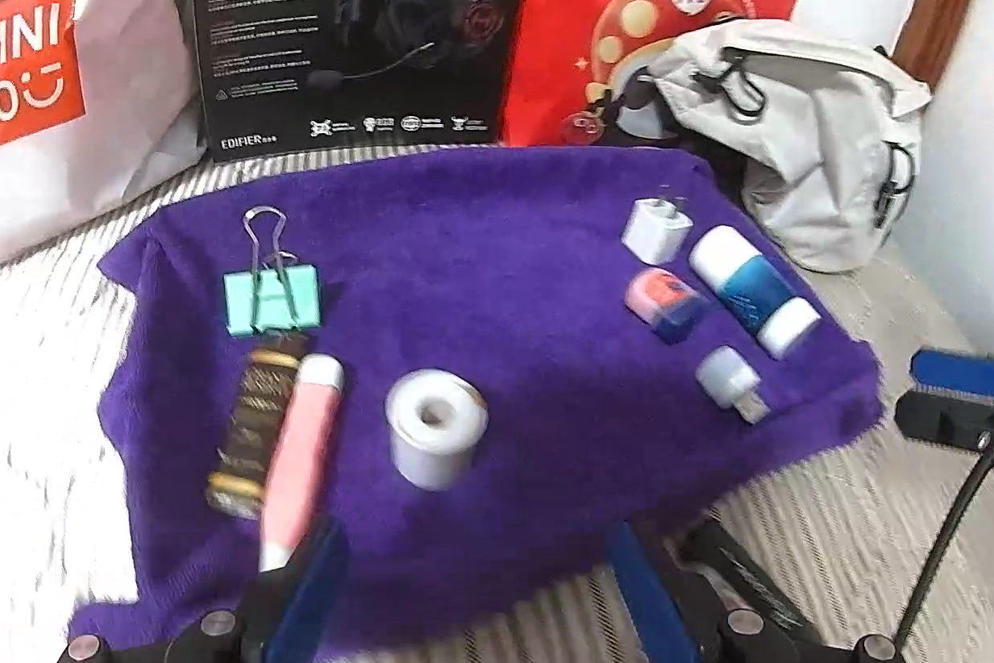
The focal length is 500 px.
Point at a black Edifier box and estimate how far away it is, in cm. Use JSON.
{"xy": [370, 45], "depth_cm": 25.0}
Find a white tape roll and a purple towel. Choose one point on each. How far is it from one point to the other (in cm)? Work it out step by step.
White tape roll: at (438, 416), depth ≈ 16.3 cm
Purple towel: at (491, 267), depth ≈ 24.5 cm
Offset across the image ≈ 7.4 cm
Depth offset = 24.5 - 16.3 = 8.2 cm
Straight-line distance = sqrt(offset across the image^2 + depth offset^2) = sqrt(7.4^2 + 8.2^2) = 11.0 cm
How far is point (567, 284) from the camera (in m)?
0.25
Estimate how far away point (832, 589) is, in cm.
17.0
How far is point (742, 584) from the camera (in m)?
0.16
